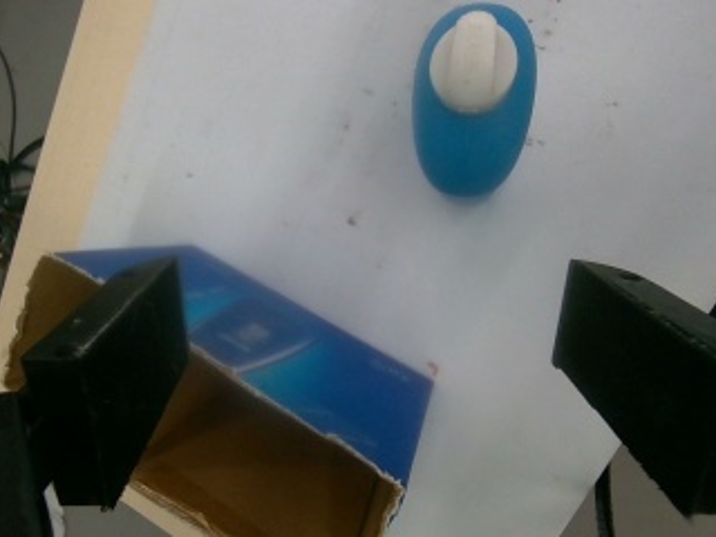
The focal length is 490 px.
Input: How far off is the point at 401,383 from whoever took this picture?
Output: It's roughly 36.0 centimeters from the lens.
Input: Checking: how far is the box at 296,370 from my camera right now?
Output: It's about 29.6 centimeters away.
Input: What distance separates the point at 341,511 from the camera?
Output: 34.2 centimeters from the camera.
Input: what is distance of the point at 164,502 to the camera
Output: 28.0 centimeters, roughly.
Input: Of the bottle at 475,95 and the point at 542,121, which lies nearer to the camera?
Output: The bottle at 475,95, it seems.
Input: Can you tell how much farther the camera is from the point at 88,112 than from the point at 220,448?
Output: Approximately 10.7 centimeters.
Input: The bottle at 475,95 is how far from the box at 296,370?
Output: Looks like 18.7 centimeters.
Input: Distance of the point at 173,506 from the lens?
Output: It's about 27.9 centimeters away.
